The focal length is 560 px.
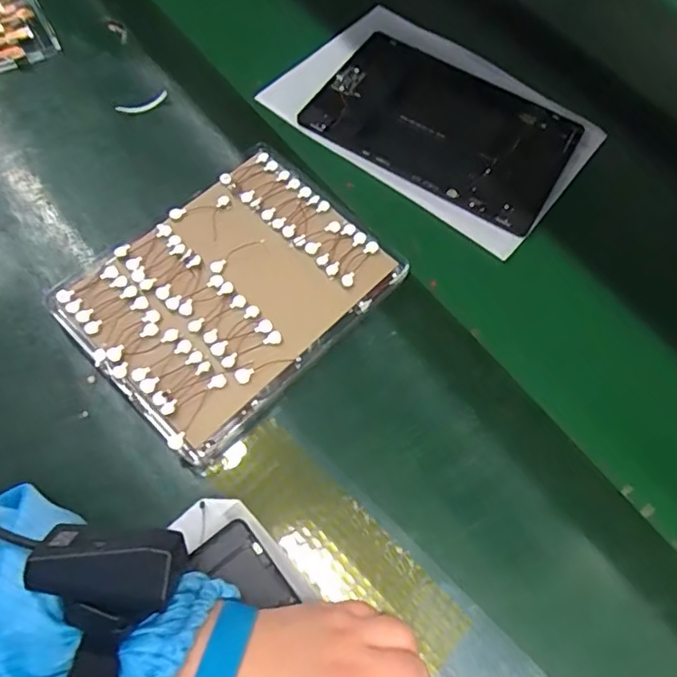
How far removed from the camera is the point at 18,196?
1.580 ft

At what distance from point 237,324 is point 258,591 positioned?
17.6 cm

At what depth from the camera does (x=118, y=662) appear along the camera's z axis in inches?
10.88

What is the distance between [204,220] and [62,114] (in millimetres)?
190

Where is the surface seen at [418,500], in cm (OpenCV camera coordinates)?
(5.4, 11.0, 38.3)

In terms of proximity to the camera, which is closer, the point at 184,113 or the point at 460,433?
the point at 460,433

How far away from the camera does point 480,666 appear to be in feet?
1.115

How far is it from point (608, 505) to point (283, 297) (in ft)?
0.860

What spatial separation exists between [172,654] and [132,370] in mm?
181

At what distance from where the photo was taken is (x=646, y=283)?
0.790m

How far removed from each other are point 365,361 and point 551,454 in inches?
5.69

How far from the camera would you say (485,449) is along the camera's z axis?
0.397 meters

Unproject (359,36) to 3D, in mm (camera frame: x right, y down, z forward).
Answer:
(21, -302, 562)

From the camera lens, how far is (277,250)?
42.9cm

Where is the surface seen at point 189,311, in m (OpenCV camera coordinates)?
(-0.107, -0.019, 0.405)

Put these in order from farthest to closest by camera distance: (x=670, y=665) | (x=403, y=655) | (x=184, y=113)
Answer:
(x=184, y=113), (x=670, y=665), (x=403, y=655)

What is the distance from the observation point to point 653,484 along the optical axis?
538mm

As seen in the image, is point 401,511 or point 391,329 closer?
point 401,511

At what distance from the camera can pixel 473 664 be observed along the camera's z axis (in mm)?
340

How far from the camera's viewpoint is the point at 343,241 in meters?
0.434

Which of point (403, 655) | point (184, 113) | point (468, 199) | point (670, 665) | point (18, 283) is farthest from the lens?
point (184, 113)

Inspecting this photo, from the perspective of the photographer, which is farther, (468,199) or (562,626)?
(468,199)

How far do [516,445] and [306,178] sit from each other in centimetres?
26.6
